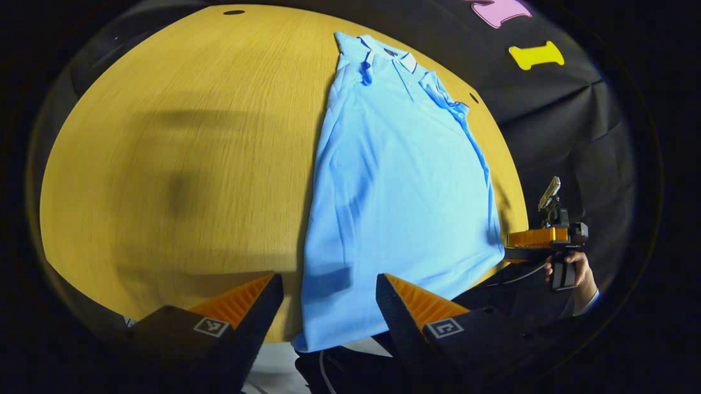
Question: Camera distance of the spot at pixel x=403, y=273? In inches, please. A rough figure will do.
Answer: That's 7 inches.

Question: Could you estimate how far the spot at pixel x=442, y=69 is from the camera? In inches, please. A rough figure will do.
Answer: 20 inches or so.

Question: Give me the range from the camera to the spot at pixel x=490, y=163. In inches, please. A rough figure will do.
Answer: It's 16 inches away.

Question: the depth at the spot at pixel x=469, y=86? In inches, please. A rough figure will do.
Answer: The spot at pixel x=469, y=86 sits about 25 inches away.

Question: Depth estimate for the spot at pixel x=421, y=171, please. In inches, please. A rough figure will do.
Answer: I'd estimate 10 inches.

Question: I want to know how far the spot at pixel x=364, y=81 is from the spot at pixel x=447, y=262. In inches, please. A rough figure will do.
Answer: approx 12 inches

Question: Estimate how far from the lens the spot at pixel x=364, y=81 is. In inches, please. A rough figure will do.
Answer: The spot at pixel x=364, y=81 sits about 10 inches away.

